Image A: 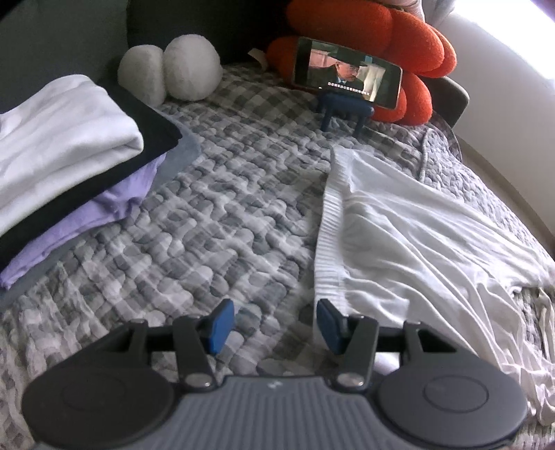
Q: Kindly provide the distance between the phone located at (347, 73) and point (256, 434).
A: Straight line: 0.394 meters.
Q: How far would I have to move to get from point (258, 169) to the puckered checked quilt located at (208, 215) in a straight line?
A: That's roughly 0.083 meters.
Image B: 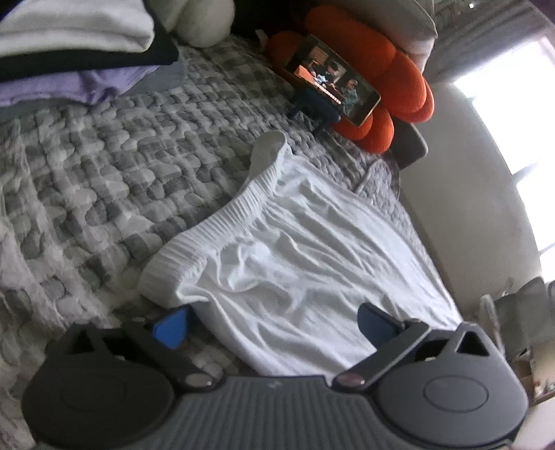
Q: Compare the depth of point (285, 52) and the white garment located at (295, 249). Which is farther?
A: Point (285, 52) lies farther out.
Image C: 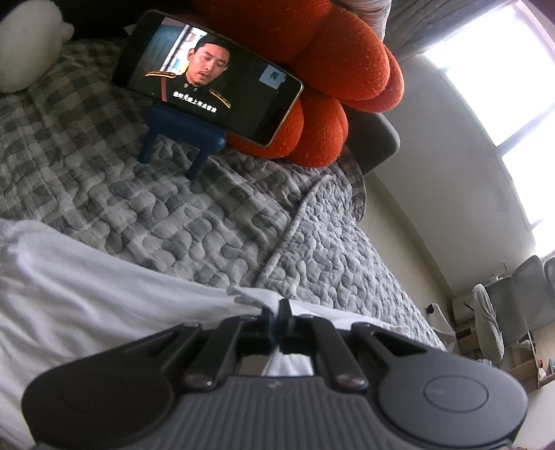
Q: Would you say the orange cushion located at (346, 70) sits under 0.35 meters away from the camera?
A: yes
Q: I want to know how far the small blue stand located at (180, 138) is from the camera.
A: It's roughly 0.199 meters from the lens.
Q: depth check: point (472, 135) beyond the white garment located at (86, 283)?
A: yes
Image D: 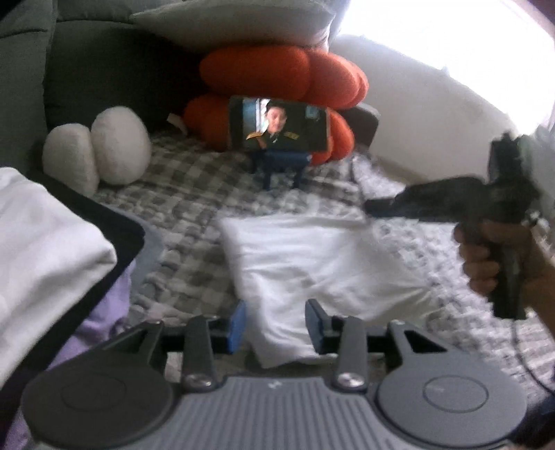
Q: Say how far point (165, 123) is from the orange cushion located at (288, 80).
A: ~0.275 meters
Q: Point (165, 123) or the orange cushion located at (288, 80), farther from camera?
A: My answer is point (165, 123).
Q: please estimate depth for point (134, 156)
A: About 0.287 meters from the camera.
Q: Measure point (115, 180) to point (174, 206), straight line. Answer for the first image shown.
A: approx 0.064 meters
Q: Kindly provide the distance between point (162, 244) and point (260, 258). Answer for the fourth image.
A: About 0.092 meters.
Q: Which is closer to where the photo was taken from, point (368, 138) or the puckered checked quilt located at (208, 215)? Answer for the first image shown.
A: Closer: the puckered checked quilt located at (208, 215)
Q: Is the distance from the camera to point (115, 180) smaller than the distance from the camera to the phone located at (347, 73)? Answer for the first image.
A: yes
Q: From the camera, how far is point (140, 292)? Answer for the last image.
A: Close to 0.200 meters.
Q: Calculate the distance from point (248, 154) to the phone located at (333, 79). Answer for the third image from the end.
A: About 0.216 meters apart.
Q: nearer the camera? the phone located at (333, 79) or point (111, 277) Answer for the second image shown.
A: Point (111, 277) is closest.
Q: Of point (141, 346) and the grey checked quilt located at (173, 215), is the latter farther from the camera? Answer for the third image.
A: yes
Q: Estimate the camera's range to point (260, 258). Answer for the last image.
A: It's 0.220 meters away.
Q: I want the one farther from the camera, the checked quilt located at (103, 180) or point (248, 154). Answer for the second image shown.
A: It would be point (248, 154).
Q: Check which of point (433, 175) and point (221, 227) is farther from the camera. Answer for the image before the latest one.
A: Point (433, 175) is further away.
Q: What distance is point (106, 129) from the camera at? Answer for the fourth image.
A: 0.246 meters from the camera.
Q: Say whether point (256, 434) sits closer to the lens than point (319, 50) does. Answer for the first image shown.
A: yes
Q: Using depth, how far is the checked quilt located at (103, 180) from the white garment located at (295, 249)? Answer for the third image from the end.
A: 0.163 meters or so.
